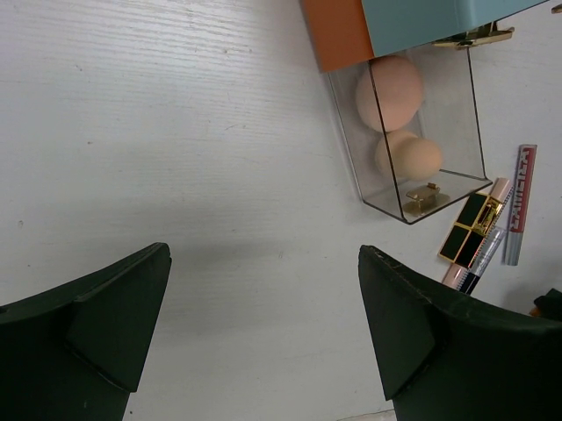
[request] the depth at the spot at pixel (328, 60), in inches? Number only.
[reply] 9.9
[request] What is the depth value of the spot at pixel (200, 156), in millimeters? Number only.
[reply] 264
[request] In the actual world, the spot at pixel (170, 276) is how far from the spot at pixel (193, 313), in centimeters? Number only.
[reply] 4.0
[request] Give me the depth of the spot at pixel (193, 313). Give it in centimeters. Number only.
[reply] 29.5
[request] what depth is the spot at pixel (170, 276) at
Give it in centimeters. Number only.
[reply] 28.1
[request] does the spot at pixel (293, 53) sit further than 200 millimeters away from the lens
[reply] yes
